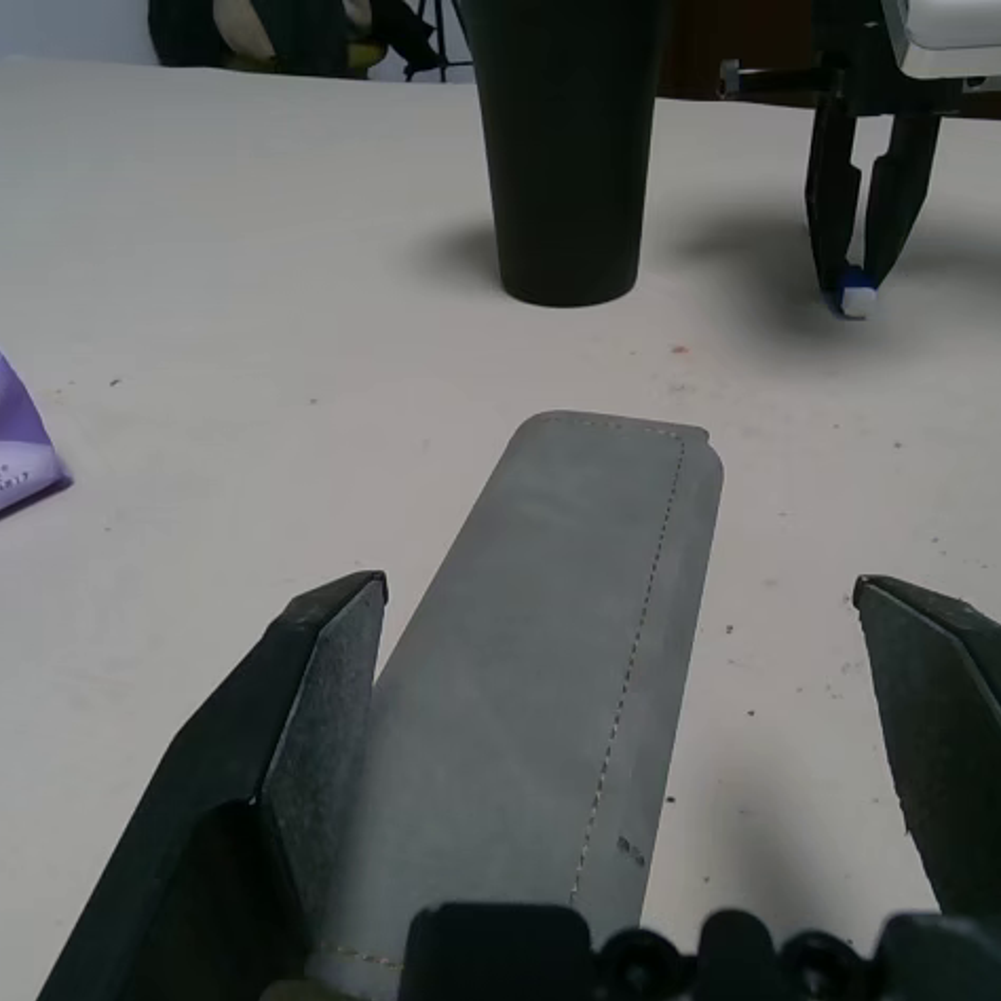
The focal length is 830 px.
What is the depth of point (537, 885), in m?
0.126
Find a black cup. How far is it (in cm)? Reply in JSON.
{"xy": [567, 68], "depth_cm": 29.6}
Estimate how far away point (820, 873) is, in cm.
15.3
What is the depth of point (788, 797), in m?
0.166
